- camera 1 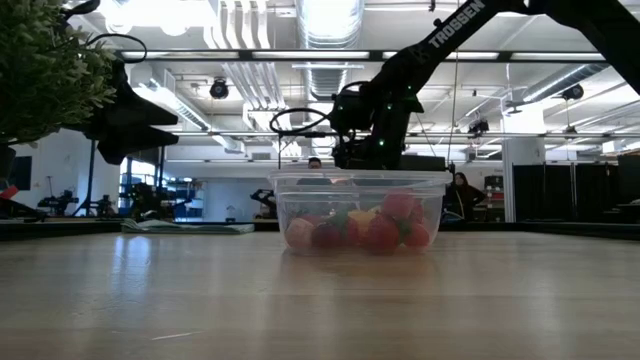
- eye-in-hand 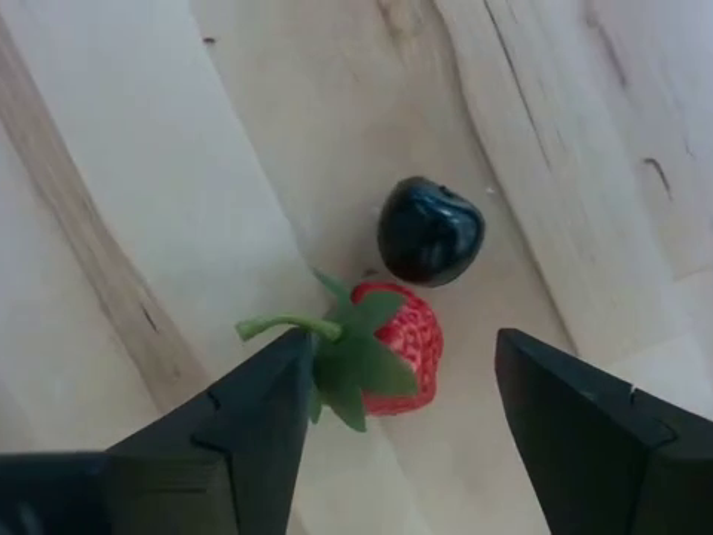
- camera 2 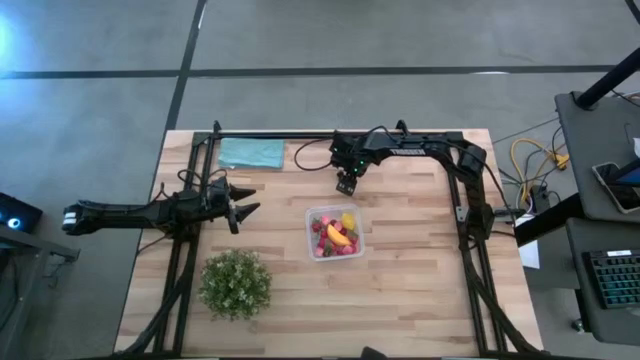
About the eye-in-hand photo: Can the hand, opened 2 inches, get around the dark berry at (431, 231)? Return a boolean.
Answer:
true
